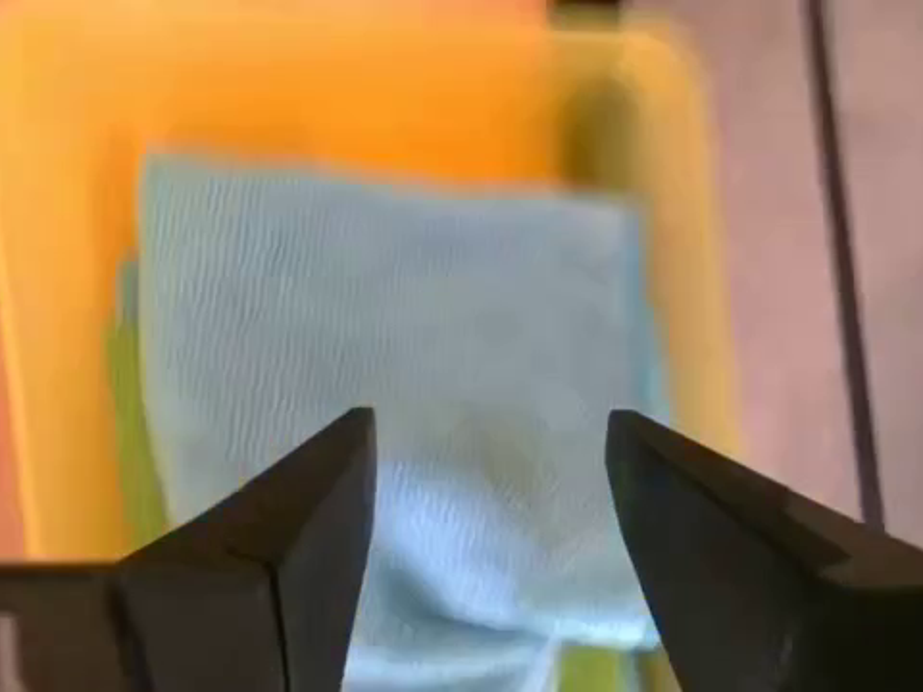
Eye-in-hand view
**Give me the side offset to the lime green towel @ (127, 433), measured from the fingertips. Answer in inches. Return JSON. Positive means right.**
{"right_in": -4}

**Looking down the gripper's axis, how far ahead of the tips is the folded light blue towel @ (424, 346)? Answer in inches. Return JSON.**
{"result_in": 2}

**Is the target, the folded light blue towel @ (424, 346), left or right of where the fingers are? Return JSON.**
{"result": "left"}

